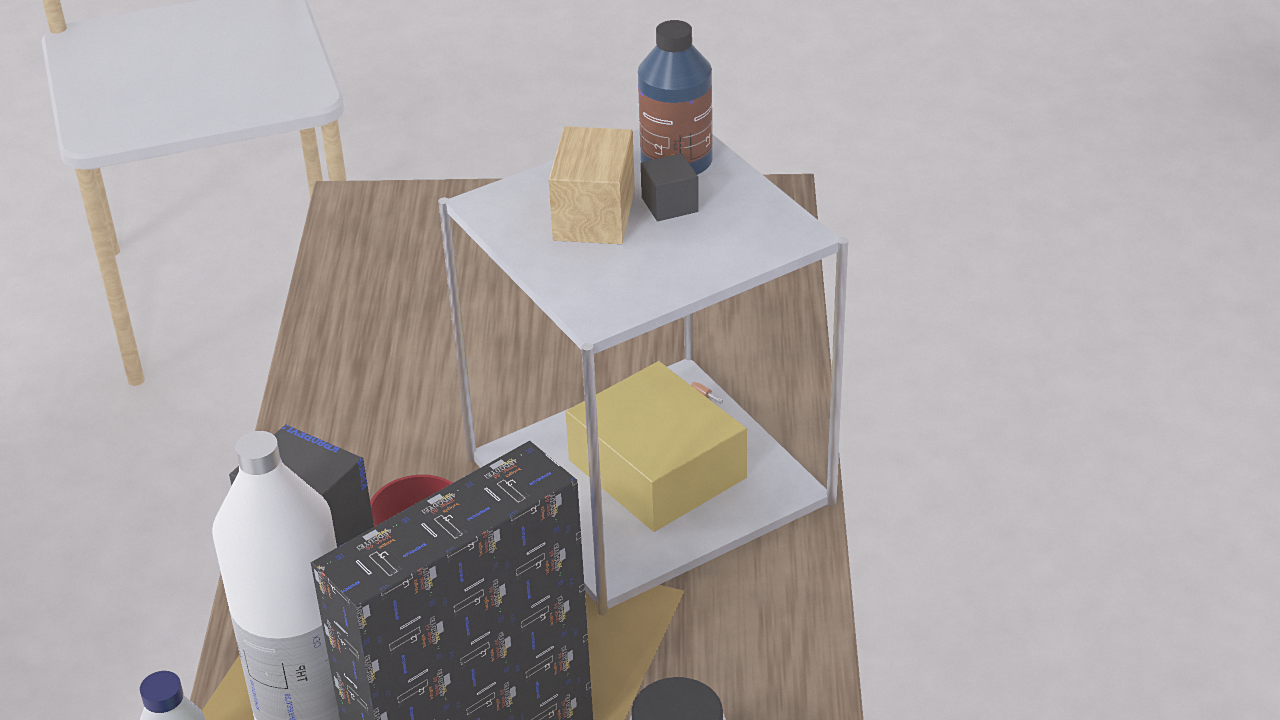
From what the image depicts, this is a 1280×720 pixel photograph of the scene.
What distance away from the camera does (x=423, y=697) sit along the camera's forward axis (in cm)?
147.2

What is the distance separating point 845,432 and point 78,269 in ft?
4.639

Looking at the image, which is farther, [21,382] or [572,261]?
[21,382]

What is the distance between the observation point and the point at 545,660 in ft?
5.085

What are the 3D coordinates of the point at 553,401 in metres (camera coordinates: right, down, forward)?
(-0.084, 0.040, 1.963)

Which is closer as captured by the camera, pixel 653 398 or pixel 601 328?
pixel 601 328

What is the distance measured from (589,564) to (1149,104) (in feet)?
8.162

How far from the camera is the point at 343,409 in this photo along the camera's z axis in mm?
1963

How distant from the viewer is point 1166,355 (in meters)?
3.353

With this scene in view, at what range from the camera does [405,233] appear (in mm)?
2184

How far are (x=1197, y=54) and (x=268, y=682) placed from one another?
300.6cm

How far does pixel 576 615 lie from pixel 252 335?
2024 millimetres

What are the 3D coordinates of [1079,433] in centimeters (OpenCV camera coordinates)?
(69.6, 11.6, 321.1)

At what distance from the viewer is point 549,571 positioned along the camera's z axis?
149.8 cm

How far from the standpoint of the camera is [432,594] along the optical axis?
4.663 feet

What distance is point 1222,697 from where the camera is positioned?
9.143 feet

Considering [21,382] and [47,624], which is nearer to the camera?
[47,624]
